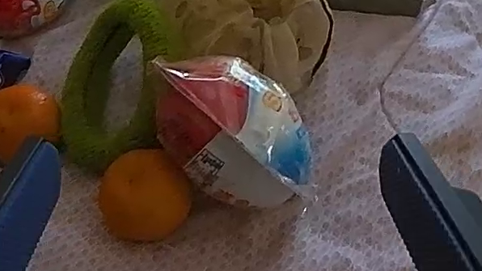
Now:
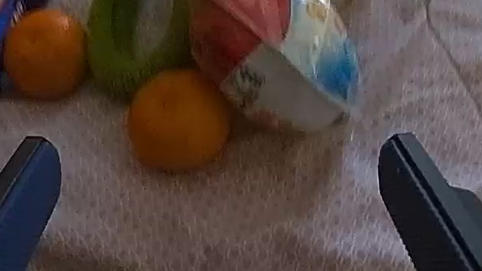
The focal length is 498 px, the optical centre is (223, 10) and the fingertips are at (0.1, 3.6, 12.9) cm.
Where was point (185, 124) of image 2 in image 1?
[150, 199]
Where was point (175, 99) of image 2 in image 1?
[142, 176]
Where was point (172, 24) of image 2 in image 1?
[140, 106]
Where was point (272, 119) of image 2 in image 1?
[229, 198]
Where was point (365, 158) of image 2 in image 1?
[316, 232]
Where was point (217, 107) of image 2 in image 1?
[180, 184]
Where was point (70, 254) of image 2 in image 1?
out of view
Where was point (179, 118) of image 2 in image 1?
[145, 193]
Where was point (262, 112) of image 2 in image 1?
[221, 191]
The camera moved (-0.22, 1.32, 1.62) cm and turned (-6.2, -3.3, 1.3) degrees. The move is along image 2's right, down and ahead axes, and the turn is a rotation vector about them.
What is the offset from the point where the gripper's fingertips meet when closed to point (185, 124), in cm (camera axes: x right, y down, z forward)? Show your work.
Match in image 1: (150, 199)
Lens distortion: too large to triangulate
Estimated depth ≈ 16.6 cm
Right of the camera = (x - centre x) * depth / focal length = (185 - 223) * 16.6 / 498 = -1.3 cm
Down from the camera = (y - centre y) * depth / focal length = (124 - 10) * 16.6 / 498 = 3.8 cm
From the fingertips = (right, down, depth) - fingertips = (-1.3, 3.8, 16.6) - (0.1, 3.6, 12.9) = (-1.4, 0.2, 3.7) cm
Between the fingers? no
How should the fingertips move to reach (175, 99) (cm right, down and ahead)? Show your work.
Match in image 1: (142, 176)
Lens distortion: too large to triangulate
Estimated depth ≈ 17.0 cm
Right of the camera = (x - centre x) * depth / focal length = (175 - 223) * 17.0 / 498 = -1.6 cm
Down from the camera = (y - centre y) * depth / focal length = (99 - 10) * 17.0 / 498 = 3.0 cm
From the fingertips = (right, down, depth) - fingertips = (-1.6, 3.0, 17.0) - (0.1, 3.6, 12.9) = (-1.7, -0.6, 4.1) cm
Between the fingers? no
